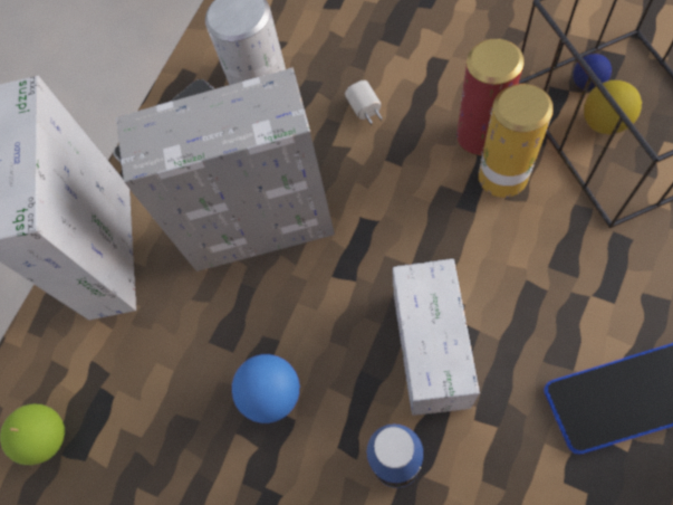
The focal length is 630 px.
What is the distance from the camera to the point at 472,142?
0.713m

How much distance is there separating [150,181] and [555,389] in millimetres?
425

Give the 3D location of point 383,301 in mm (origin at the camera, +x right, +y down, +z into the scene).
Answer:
(50, 52, 678)

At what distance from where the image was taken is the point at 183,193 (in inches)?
22.26

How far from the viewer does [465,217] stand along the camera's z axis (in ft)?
2.320

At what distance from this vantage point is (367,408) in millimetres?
634

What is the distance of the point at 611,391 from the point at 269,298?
1.162 feet

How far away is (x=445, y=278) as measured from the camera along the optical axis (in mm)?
596

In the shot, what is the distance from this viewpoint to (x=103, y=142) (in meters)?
1.902

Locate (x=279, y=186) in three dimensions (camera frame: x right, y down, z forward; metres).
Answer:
(-0.053, -0.062, 0.593)

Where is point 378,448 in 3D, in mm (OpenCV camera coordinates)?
(33, 152, 488)

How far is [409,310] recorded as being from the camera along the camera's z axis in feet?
1.928

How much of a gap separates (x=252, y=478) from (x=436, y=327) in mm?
237

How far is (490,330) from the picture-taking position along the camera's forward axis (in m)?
0.654

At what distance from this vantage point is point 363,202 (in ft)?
2.385
